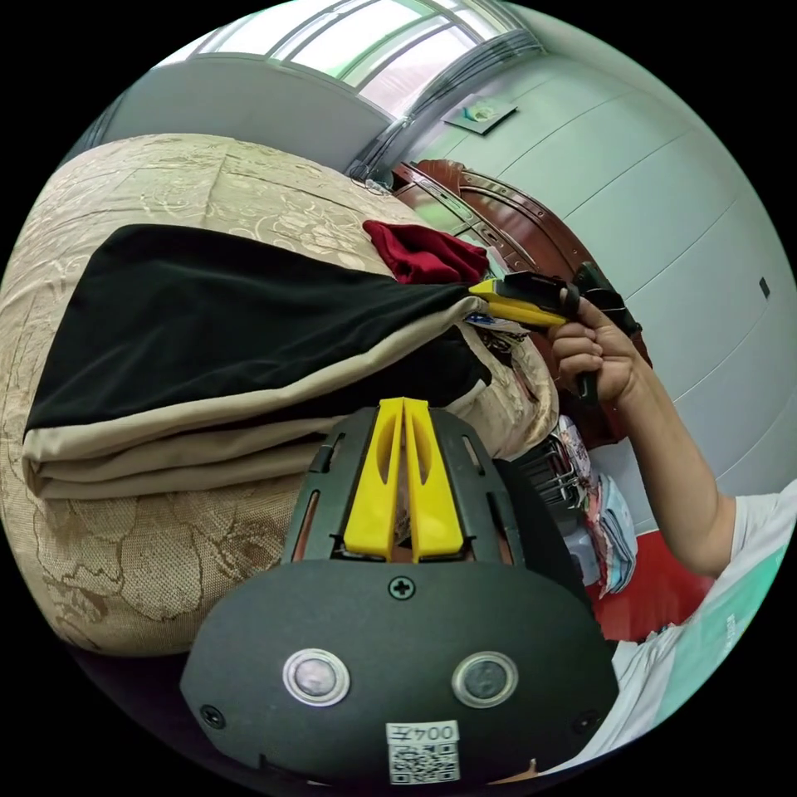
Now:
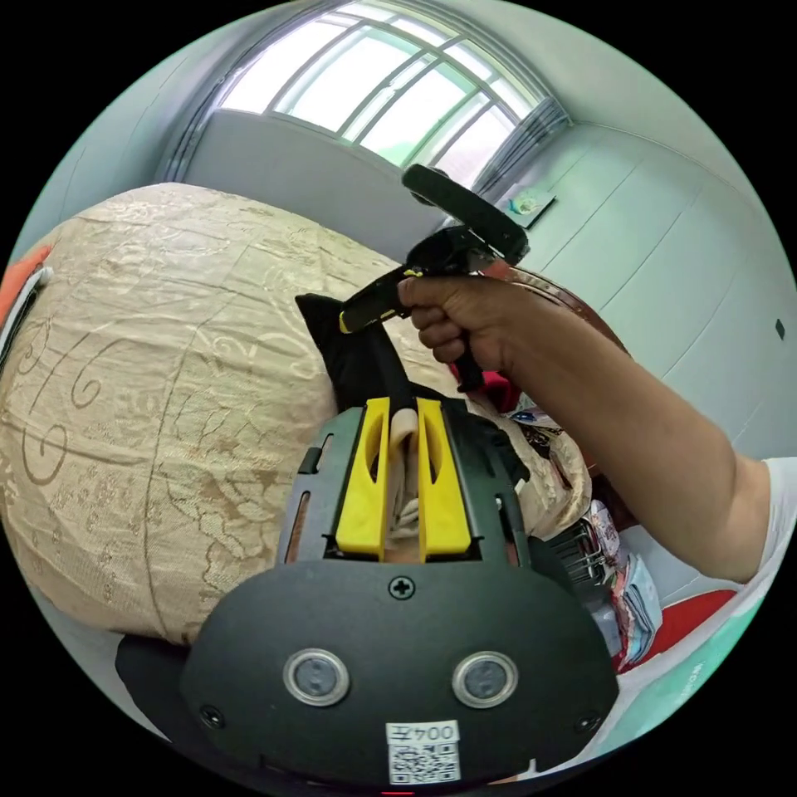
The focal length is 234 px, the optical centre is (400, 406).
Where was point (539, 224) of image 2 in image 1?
[496, 131]
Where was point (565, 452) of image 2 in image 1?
[529, 362]
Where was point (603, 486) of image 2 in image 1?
[570, 403]
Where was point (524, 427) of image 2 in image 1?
[480, 330]
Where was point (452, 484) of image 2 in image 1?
moved
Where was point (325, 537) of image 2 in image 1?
on the gripper
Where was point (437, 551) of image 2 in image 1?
on the gripper
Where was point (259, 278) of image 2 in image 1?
[138, 192]
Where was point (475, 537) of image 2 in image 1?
on the gripper
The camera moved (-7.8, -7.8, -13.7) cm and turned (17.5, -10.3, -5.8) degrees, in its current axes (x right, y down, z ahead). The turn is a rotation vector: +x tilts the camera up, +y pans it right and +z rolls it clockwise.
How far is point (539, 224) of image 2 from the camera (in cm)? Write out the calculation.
Match in image 1: (496, 131)
Lens distortion: too large to triangulate
Depth ≈ 145.6 cm
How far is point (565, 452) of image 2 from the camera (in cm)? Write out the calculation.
Match in image 1: (529, 362)
Lens distortion: too large to triangulate
Depth ≈ 91.2 cm
